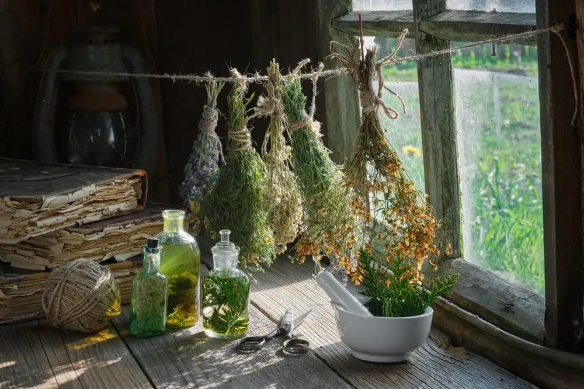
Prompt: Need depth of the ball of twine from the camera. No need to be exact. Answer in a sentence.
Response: The depth is 1.4 m.

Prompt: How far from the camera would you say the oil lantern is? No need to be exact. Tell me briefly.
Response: About 1.9 m.

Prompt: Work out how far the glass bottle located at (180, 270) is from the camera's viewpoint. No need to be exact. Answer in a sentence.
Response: Its depth is about 1.5 m.

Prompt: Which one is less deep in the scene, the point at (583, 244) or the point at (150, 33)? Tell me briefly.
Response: Looks like the point at (583, 244).

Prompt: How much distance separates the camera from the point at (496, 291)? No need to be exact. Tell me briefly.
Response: 1.4 m, roughly.

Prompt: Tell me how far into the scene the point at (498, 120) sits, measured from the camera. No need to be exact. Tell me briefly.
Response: Depth: 1.4 m.

